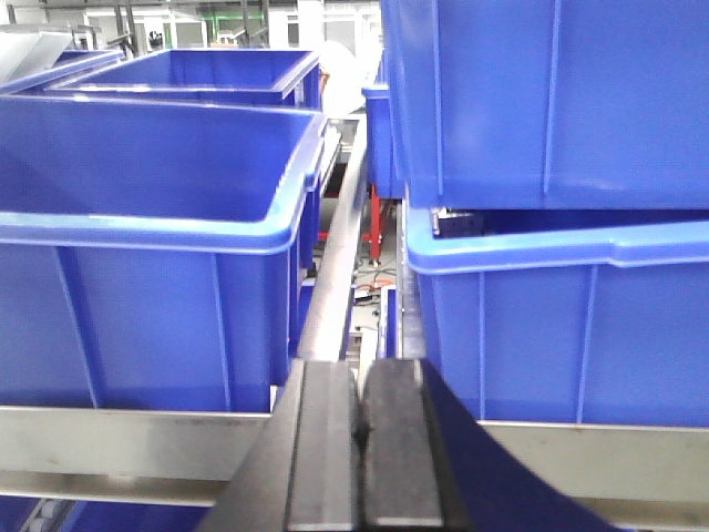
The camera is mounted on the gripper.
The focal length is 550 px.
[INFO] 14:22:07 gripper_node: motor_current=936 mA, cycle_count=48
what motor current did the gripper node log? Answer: The gripper node logged a motor current of 936 mA.
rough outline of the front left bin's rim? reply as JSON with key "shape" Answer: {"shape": "rounded rectangle"}
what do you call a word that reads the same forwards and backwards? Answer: It's called a palindrome, like "level".
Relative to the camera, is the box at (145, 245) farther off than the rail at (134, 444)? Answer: No
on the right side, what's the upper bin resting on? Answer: another blue bin
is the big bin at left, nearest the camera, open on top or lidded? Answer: open on top
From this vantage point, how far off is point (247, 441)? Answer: Approximately 16.6 in
